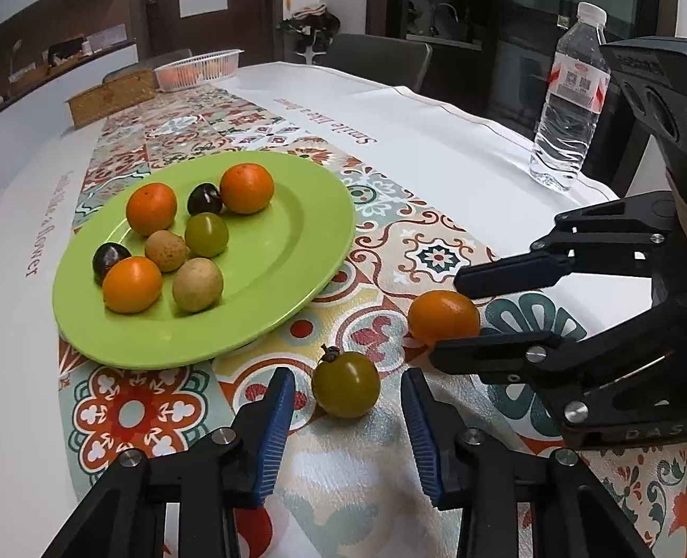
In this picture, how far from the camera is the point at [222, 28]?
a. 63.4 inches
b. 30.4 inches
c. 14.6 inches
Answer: a.
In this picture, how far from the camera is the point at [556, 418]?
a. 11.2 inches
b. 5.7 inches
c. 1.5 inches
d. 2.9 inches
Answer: d.
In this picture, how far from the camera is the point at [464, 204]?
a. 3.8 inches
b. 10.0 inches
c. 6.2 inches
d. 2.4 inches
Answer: b.
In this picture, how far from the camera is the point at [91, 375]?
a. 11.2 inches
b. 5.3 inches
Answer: b.
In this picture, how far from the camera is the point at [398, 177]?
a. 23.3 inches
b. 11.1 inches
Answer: b.
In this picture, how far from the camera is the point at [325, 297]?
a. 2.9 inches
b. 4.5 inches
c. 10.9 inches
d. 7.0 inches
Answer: d.
